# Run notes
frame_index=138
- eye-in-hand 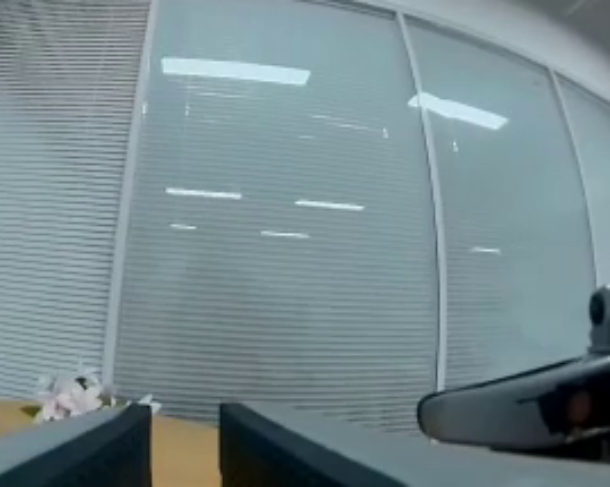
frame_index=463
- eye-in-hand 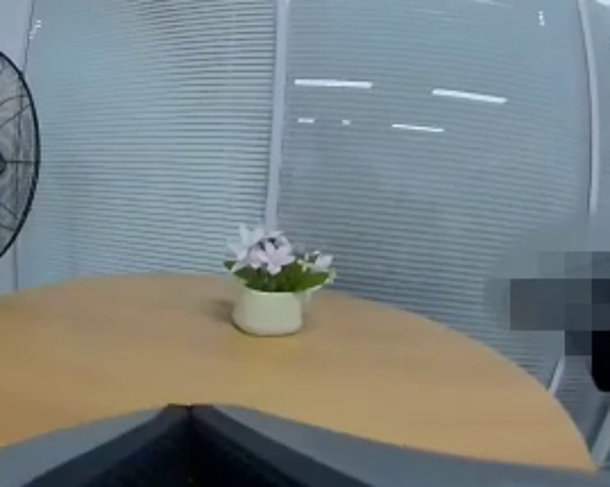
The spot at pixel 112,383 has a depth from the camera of 34 centimetres.
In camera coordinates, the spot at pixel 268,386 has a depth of 43 centimetres.
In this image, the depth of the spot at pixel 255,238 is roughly 61 centimetres.
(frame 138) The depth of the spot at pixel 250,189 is 114 centimetres.
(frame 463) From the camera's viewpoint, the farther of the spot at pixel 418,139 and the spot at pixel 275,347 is the spot at pixel 418,139.
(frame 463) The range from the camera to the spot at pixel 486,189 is 115 centimetres.
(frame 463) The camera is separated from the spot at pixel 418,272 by 117 centimetres.
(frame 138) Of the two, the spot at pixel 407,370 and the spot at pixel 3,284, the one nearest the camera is the spot at pixel 3,284.
